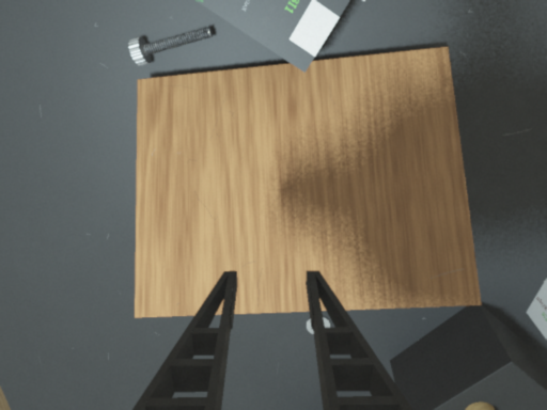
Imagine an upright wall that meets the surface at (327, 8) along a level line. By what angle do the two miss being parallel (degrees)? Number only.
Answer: 90
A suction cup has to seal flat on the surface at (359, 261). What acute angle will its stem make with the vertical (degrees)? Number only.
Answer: 34
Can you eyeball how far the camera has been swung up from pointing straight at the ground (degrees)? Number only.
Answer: 25
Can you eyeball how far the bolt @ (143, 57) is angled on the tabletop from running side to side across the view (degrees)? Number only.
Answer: 14
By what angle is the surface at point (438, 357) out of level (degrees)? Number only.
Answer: 90
